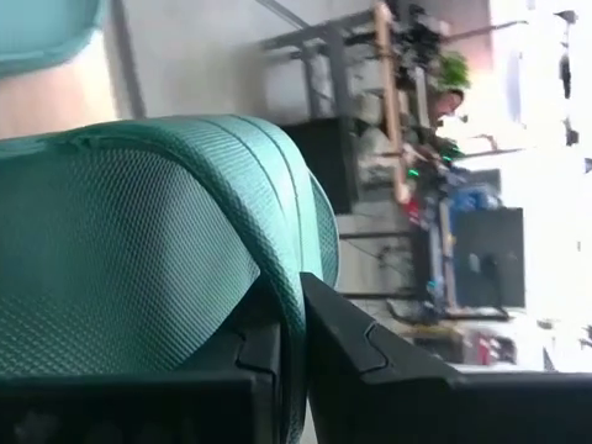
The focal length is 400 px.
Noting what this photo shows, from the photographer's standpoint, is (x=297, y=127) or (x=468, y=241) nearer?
(x=297, y=127)

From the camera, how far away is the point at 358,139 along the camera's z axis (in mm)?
2705

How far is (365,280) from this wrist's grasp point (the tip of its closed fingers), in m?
3.430

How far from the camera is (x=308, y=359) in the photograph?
85mm

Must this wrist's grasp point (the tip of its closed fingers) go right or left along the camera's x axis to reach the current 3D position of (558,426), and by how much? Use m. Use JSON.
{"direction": "right", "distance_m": 0.024}

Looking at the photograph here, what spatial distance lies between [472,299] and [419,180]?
91.6cm

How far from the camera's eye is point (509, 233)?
2.727m

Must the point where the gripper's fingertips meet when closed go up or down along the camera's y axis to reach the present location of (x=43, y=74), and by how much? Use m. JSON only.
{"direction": "up", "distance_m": 0.131}

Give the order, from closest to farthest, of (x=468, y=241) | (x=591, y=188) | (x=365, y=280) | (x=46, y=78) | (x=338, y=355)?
(x=338, y=355) → (x=46, y=78) → (x=468, y=241) → (x=365, y=280) → (x=591, y=188)

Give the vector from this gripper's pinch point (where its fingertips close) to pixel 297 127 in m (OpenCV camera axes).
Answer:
(0.006, -0.588, 2.328)

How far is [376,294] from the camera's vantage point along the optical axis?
10.898 feet

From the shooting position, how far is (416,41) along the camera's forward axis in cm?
280.3

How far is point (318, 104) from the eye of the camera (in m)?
2.976

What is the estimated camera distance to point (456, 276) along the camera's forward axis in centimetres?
291.6

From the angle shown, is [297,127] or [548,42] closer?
[297,127]

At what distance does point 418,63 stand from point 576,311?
2.928 m

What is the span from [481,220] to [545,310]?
1976mm

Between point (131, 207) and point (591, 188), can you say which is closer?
point (131, 207)

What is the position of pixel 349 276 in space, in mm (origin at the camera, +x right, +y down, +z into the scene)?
(448, 466, 3493)

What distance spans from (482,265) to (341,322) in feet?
9.938

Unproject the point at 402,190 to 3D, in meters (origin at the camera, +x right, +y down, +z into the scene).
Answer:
(0.712, -0.214, 2.793)

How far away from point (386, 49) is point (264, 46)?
813mm

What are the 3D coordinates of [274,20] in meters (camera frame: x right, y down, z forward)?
(-0.162, -1.478, 2.921)

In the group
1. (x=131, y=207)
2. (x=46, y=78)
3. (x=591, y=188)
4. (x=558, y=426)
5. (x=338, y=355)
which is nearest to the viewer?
(x=558, y=426)

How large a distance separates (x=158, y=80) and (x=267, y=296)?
1.862 metres

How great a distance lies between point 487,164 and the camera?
13.388 ft

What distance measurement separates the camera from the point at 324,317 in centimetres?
7.8
